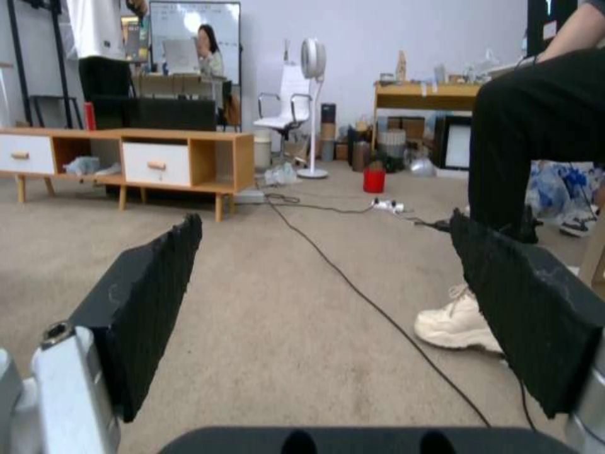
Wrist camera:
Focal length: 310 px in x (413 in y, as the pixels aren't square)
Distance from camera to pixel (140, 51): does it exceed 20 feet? no
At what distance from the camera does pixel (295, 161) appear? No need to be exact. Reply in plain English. As far as I can tell, pixel (295, 161) is 12 feet from the camera.
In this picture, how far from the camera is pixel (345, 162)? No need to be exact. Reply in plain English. The z-distance from the camera to pixel (345, 162) is 14 feet.
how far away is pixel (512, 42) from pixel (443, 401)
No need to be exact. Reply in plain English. A straight line from pixel (443, 401) to pixel (512, 42) would be 15 feet long.
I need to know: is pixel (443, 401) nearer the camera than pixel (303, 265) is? yes
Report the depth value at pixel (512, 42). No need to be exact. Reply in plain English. Along the camera's viewing axis, pixel (512, 42) is 13 feet out.
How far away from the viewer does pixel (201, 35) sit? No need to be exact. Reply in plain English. Pixel (201, 35) is at a depth of 12 feet.
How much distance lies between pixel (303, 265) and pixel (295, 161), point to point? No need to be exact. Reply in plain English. The straight-line distance between pixel (303, 265) and pixel (295, 161) is 8 feet.
